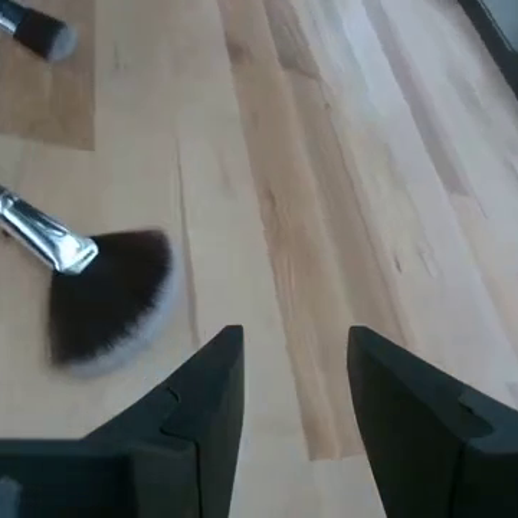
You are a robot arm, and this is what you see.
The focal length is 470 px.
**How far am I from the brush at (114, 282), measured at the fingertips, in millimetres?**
106 millimeters

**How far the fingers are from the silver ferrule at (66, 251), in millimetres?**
110 millimeters

